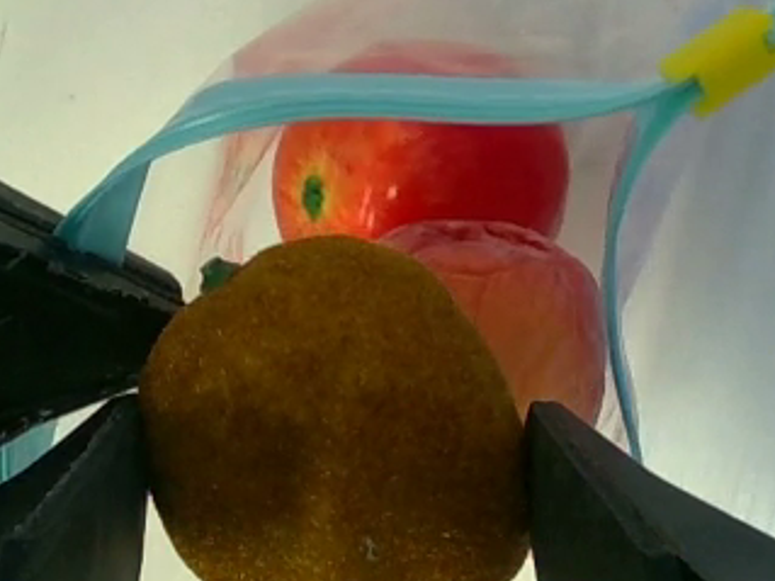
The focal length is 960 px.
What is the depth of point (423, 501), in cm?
13.0
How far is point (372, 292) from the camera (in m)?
0.131
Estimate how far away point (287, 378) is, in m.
0.127
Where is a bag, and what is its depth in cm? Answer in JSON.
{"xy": [530, 18], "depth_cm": 29.6}
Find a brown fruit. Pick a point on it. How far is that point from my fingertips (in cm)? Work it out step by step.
Where the fingertips would meet: pixel (338, 421), depth: about 14.9 cm
Brown fruit: pixel (331, 419), depth: about 12.6 cm
Ahead = object depth - fingertip depth = 12.6 - 14.9 = -2.3 cm
Right of the fingertips: about -0.1 cm
Down from the fingertips: about -0.3 cm
Total distance = sqrt(ahead^2 + right^2 + down^2) = sqrt((-2.3)^2 + (-0.1)^2 + (-0.3)^2) = 2.3 cm
